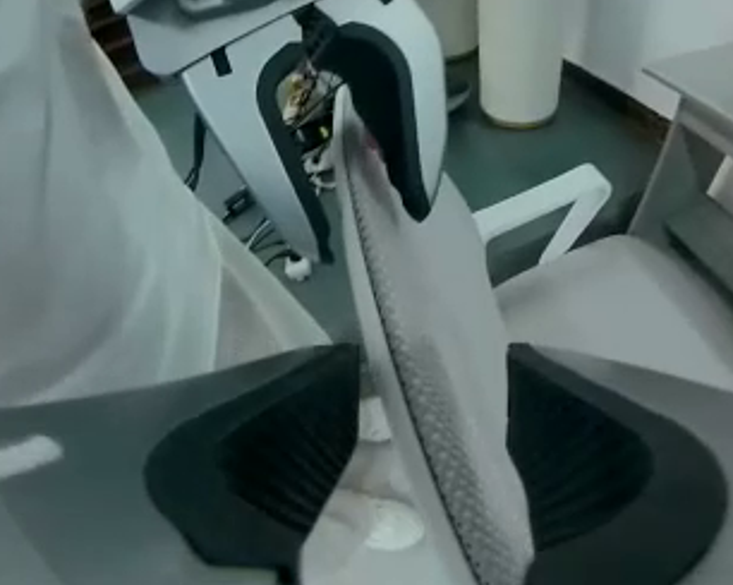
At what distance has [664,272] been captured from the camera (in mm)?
554

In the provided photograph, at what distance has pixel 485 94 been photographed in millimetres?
1052

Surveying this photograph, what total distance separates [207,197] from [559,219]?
1105 mm

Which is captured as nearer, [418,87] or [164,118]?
[418,87]

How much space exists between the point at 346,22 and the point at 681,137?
789 mm

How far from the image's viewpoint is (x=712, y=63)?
16.38 inches

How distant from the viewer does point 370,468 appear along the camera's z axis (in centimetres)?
94.1

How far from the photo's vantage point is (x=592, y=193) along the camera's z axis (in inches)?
21.06

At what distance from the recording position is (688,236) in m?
0.707

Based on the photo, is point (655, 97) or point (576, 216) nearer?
point (576, 216)

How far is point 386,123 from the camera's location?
14.9 cm

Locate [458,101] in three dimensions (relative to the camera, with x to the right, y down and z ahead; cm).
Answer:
(31.1, -64.6, 109.4)

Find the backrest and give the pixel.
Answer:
(425, 344)

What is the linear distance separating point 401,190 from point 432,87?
4.8 cm

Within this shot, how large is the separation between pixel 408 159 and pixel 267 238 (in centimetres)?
91.4

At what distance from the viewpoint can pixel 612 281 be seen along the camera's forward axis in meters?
0.573

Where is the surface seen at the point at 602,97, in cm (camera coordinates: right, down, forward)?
(88.2, -68.3, 102.6)

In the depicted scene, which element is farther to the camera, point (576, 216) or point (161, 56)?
point (576, 216)
